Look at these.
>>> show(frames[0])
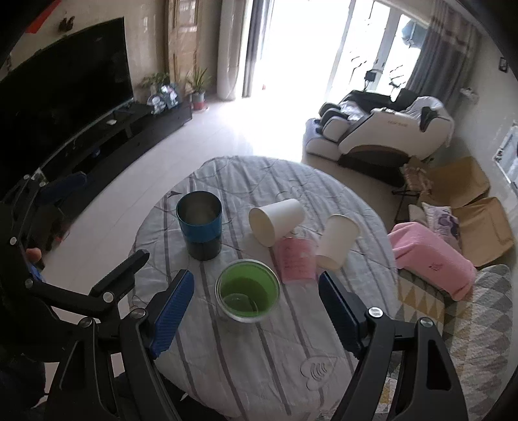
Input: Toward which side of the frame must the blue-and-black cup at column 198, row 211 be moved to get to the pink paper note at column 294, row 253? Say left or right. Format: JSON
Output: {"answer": "right"}
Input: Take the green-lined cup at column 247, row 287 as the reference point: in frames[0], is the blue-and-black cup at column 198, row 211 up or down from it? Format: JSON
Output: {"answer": "up"}
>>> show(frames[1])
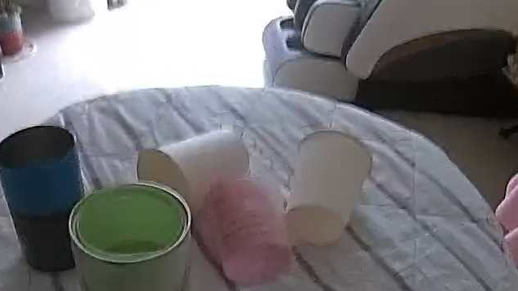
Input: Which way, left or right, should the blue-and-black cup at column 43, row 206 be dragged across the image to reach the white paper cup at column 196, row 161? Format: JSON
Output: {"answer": "right"}
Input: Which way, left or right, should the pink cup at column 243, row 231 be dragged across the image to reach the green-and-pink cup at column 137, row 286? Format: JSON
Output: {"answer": "left"}
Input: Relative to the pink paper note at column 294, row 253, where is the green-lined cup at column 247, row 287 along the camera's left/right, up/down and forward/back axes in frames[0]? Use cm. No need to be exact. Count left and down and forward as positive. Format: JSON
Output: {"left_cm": 7, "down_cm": 3, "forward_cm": -8}
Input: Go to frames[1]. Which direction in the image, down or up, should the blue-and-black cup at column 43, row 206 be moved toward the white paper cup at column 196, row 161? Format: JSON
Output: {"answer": "up"}
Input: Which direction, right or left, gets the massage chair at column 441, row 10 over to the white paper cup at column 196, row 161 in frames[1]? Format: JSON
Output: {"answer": "left"}
